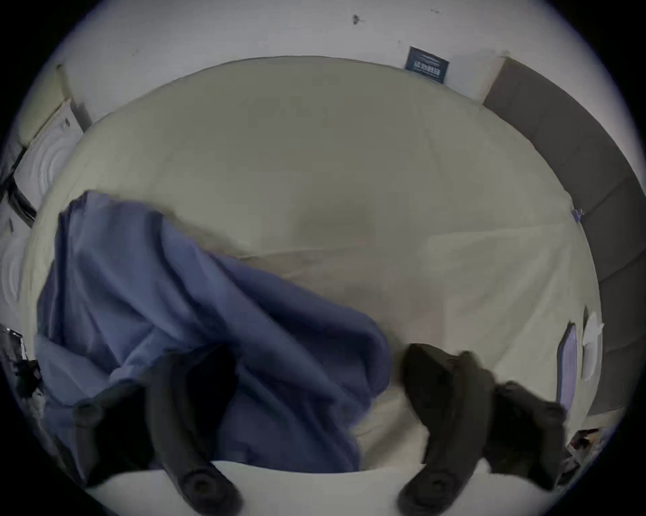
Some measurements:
### Between the spot at pixel column 249, row 200 and the spot at pixel column 315, row 120, what's closest to the camera?
A: the spot at pixel column 249, row 200 B: the spot at pixel column 315, row 120
A

### Say whether the spot at pixel column 346, row 129 sits closer to the lens than the spot at pixel column 214, row 213 does.
A: Yes B: No
B

### I want to know how far the spot at pixel column 177, row 193 is from the camera.
A: 4.6 cm B: 2.8 cm C: 12.0 cm D: 7.4 cm
C

### In this picture, how far from the camera is the spot at pixel column 288, row 186?
A: 3.9 cm B: 12.0 cm C: 6.8 cm D: 21.2 cm
B

### how far away is the spot at pixel column 299, row 247 from the camera in this shot
A: 10.6 cm B: 4.8 cm C: 23.4 cm
A

### What's the 3D distance the spot at pixel column 346, row 129 to the spot at pixel column 315, row 120?
A: 1.7 cm B: 3.2 cm
B

